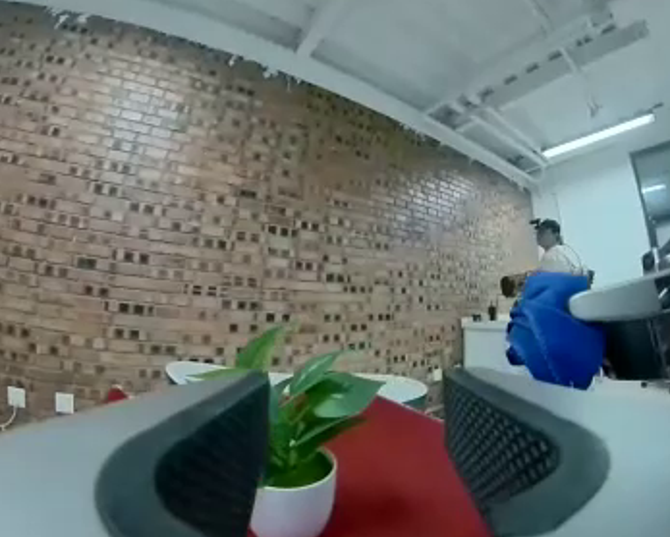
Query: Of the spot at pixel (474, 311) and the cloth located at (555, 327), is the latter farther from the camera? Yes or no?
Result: No.
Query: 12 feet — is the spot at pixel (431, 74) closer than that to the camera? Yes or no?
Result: Yes.
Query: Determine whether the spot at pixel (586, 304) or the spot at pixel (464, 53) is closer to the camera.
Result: The spot at pixel (586, 304).
